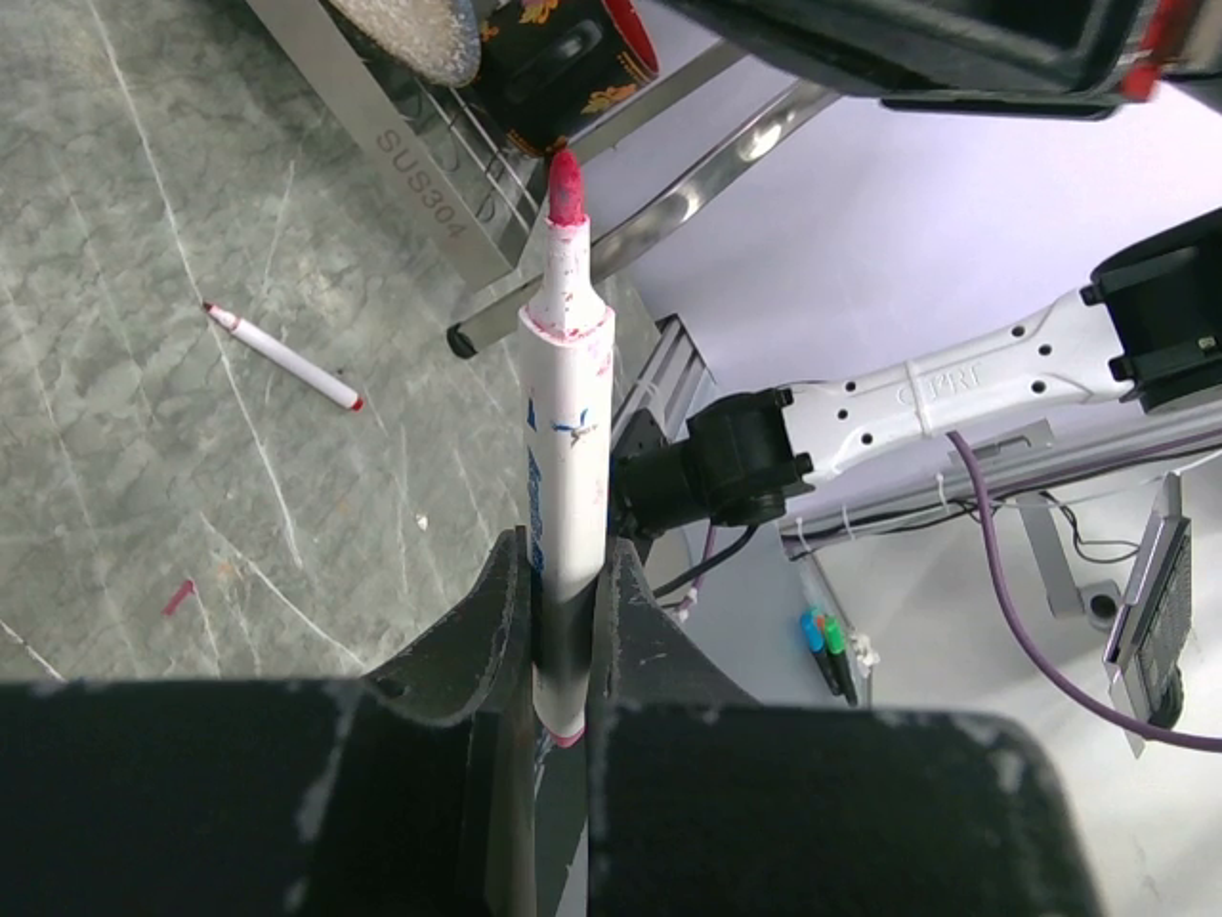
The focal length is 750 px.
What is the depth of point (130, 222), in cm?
31.3
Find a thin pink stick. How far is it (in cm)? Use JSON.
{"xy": [188, 583], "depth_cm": 28.7}
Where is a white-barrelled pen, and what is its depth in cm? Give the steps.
Location: (252, 335)
Endpoints: (202, 303), (359, 406)
Size in pixels = sqrt((359 - 202)^2 + (406 - 303)^2) = 188 px
Actual size ≈ 8.4 cm
Depth = focal length * actual size / size in pixels = 750 * 8.4 / 188 = 33.5 cm
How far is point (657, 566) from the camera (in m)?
0.60
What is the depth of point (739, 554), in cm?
76.0
